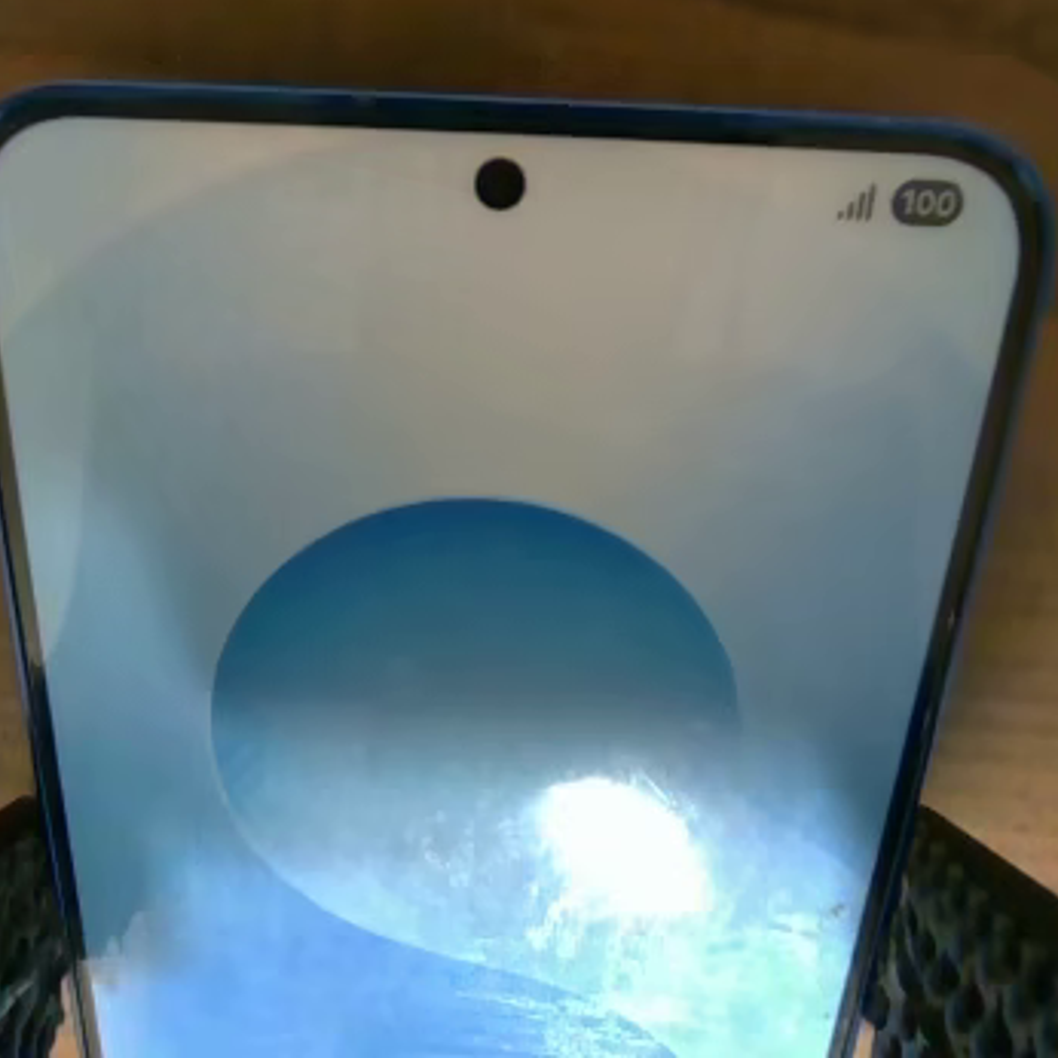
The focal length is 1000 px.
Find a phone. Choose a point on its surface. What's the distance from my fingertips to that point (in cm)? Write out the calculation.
Where the fingertips would meet: at (471, 860), depth ≈ 9.5 cm
Phone: at (496, 395), depth ≈ 7.1 cm
Forward = object depth − fingertip depth = 7.1 − 9.5 = -2.4 cm
Right of the fingertips ≈ 0.2 cm
Down from the fingertips ≈ -4.2 cm
Straight-line distance = √(forward² + right² + down²) = √((-2.4)² + 0.2² + (-4.2)²) = 4.8 cm
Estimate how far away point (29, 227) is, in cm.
6.7
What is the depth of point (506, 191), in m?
0.07
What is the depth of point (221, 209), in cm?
6.6
